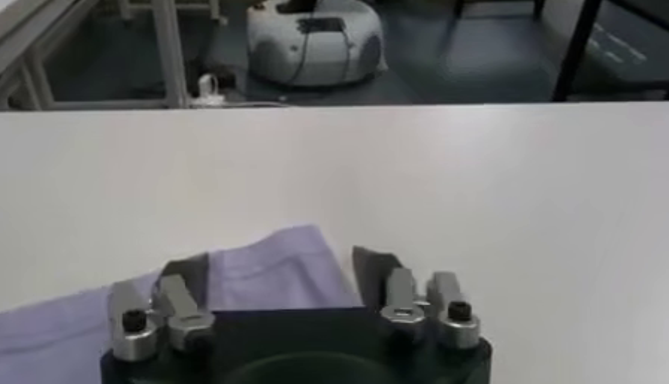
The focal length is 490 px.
Out of pixel (662, 356) and pixel (294, 33), closest to the camera is pixel (662, 356).
Of pixel (627, 320) and pixel (344, 126), the one sitting further away is pixel (344, 126).
The depth gap between pixel (666, 345) and the farther pixel (571, 129) is 128mm.
